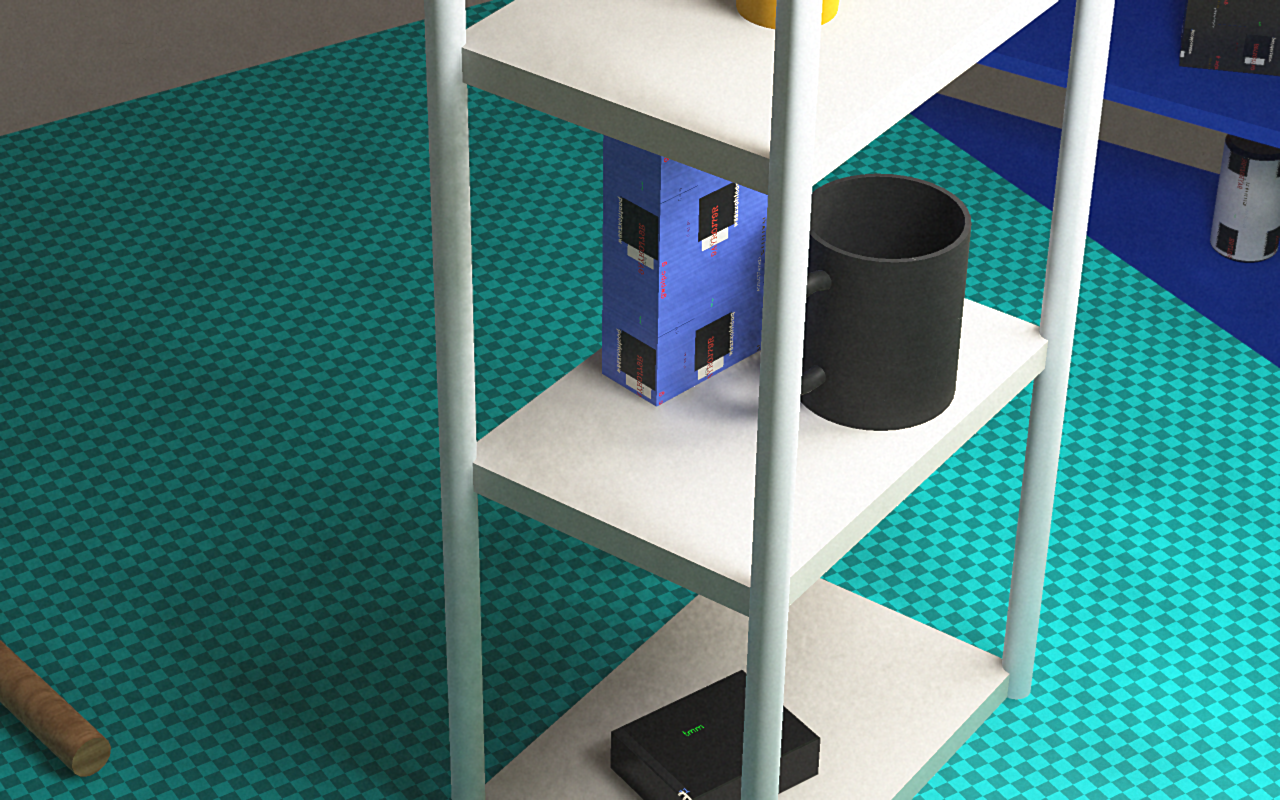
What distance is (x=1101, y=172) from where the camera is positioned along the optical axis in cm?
289.4

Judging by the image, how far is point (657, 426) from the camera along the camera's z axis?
140.2 centimetres

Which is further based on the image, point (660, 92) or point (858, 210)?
point (858, 210)

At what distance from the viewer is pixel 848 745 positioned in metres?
1.549

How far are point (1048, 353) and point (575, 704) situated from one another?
33.2cm

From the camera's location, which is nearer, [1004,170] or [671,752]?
[671,752]

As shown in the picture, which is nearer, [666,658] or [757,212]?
[757,212]

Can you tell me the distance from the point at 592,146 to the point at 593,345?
268 mm

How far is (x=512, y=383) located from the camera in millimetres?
1862

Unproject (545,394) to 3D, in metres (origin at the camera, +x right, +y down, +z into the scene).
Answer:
(-0.048, -0.003, 1.424)

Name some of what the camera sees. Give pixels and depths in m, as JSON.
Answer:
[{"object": "box", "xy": [704, 747], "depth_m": 1.505}]

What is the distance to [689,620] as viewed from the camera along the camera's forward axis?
163.6cm

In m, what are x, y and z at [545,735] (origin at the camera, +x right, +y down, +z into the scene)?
(-0.052, 0.185, 1.553)

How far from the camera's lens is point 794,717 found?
5.004 feet

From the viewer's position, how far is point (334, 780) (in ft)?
5.074

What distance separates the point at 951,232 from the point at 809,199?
25.0cm

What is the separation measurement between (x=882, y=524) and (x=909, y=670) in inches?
6.30

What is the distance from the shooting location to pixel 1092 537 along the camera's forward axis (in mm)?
1734
